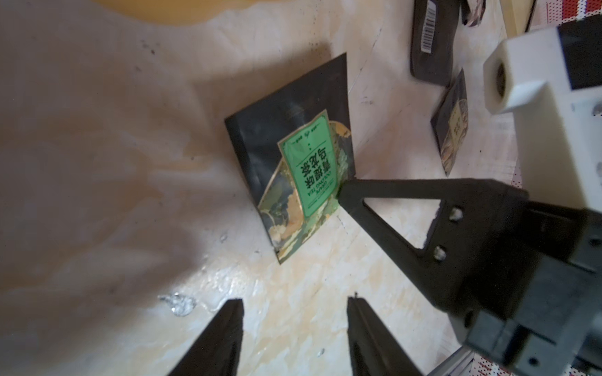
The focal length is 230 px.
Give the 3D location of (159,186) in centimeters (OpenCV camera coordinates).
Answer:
(-5.7, -0.1, 9.2)

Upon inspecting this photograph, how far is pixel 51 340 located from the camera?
0.261 feet

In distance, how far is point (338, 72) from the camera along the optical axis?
0.451 ft

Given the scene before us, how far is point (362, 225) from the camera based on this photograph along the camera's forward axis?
152 millimetres

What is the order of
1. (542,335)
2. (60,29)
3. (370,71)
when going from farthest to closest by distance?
(370,71), (542,335), (60,29)

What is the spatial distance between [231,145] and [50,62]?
2.44 inches

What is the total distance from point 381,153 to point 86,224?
0.604ft

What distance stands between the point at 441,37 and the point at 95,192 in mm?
276

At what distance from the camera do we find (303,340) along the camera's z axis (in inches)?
6.70

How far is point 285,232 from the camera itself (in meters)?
0.14

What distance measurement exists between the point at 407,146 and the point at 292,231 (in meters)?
0.14

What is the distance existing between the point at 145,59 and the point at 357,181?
12.3 centimetres

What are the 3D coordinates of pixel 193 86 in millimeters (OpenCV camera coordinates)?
(-44, -39, 93)

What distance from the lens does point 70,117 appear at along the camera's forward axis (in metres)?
0.07

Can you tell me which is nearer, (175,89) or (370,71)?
(175,89)

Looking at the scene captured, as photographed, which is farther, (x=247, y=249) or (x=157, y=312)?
(x=247, y=249)

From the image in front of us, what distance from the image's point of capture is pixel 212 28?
3.65 inches

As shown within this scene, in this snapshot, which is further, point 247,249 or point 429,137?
point 429,137

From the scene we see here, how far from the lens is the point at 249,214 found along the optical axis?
12.2 centimetres

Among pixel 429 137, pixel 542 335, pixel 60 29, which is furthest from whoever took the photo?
pixel 429 137

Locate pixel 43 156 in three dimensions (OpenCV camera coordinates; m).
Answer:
(-0.081, -0.009, 0.070)

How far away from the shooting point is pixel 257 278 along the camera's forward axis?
0.437ft

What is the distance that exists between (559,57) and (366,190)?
0.10m
